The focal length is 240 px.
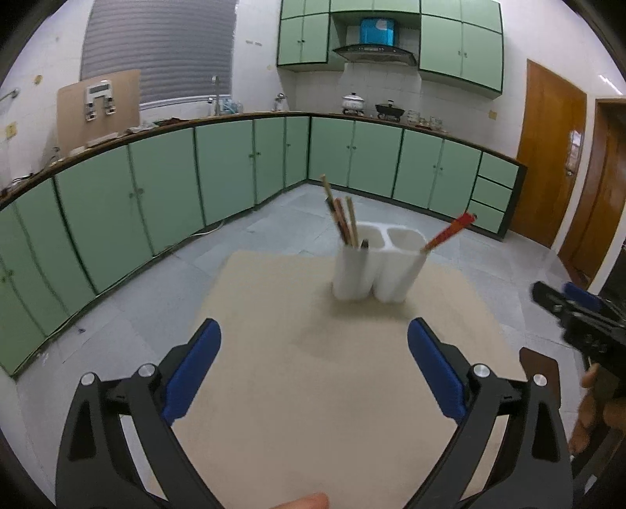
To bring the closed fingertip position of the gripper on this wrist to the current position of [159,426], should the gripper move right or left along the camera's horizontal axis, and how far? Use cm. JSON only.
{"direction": "left", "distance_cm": 4.5}

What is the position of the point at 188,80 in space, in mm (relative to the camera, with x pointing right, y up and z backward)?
(-1023, 1430, -1359)

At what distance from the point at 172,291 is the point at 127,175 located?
659mm

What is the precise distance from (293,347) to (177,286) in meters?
1.05

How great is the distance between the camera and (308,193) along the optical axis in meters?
2.30

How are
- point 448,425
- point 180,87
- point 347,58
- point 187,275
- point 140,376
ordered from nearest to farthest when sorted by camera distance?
point 140,376 < point 448,425 < point 187,275 < point 180,87 < point 347,58

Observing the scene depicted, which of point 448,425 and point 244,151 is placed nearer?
point 448,425

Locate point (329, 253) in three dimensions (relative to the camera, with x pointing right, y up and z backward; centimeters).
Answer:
(9.0, 2.0, -146.7)

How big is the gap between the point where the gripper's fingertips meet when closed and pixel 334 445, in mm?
208

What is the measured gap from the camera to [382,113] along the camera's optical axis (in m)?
2.03

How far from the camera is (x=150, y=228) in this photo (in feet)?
3.75

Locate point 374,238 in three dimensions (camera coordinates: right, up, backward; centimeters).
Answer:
(10.0, 3.1, -39.0)

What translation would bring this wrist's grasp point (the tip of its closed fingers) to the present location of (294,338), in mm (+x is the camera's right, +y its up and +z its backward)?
(-30, -89, -222)

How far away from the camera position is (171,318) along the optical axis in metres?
0.95

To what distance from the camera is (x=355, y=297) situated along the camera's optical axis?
419 millimetres

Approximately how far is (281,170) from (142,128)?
131.5 cm

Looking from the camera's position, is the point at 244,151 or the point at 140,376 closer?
the point at 140,376

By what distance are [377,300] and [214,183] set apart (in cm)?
141.4

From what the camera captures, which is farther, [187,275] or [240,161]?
[240,161]

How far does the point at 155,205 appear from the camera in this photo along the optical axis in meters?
1.12

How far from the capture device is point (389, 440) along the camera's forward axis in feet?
0.72

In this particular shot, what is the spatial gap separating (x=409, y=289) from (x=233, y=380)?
0.33m

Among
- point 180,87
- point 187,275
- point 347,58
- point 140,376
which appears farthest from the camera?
point 347,58

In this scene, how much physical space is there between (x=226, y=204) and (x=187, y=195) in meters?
0.35

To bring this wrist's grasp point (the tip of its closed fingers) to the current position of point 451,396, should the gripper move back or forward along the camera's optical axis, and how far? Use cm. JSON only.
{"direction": "back", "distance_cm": 6.2}

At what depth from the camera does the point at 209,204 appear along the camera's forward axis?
1494mm

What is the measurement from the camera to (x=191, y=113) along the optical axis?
1545 millimetres
